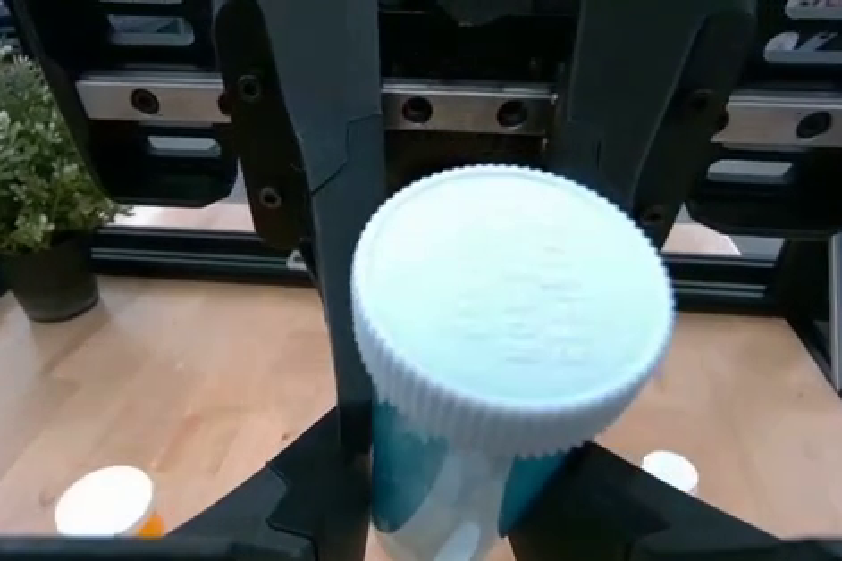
In the wrist view, how should the gripper be shifted to sit in line with the white cap at (512,295) (millimetres)? Right 1 mm, up 42 mm
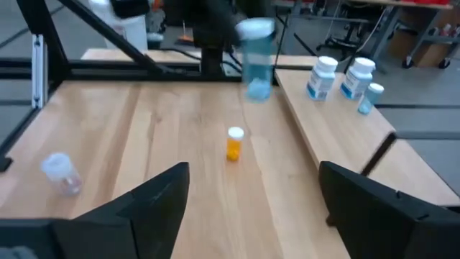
In the wrist view, how should the gripper be shifted to sit in line with the white cap at (254,28) (millimetres)? Right 6 mm, up 66 mm
